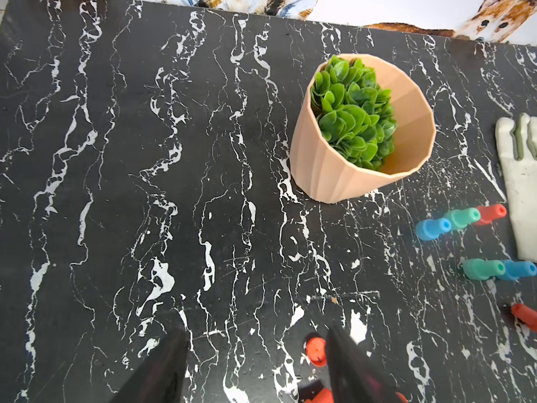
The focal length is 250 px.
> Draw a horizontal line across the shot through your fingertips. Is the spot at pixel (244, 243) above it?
Yes.
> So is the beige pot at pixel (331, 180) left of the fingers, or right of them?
I'm going with right.
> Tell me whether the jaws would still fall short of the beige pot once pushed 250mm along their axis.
No.
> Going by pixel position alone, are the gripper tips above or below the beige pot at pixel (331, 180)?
In the 2D image, the gripper tips are below the beige pot at pixel (331, 180).
